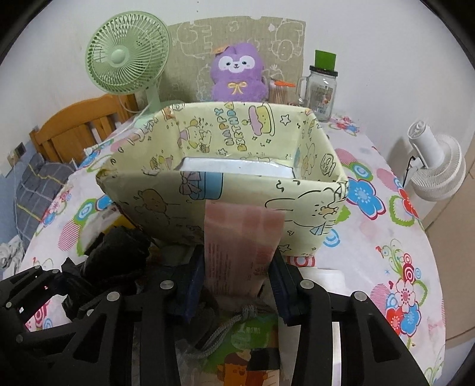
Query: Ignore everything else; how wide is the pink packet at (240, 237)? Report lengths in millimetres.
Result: Around 39 millimetres
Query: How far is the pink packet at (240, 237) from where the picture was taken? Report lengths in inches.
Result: Around 3.8 inches
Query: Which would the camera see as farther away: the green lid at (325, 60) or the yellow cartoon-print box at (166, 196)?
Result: The green lid
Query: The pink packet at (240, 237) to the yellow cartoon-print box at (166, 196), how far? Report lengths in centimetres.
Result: Around 5.9 centimetres
